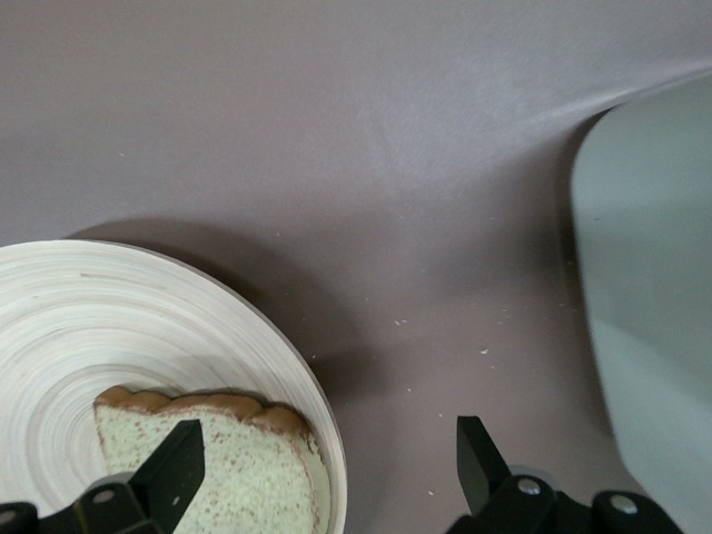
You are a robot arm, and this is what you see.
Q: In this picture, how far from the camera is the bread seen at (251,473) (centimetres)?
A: 24.7 centimetres.
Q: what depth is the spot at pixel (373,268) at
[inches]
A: 10.5 inches.
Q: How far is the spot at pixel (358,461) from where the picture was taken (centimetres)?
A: 29.3 centimetres.
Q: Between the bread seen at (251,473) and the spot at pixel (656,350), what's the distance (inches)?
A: 8.6 inches.
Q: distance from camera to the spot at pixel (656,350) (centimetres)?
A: 18.9 centimetres.
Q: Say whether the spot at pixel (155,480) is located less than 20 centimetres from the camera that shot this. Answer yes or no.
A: Yes.
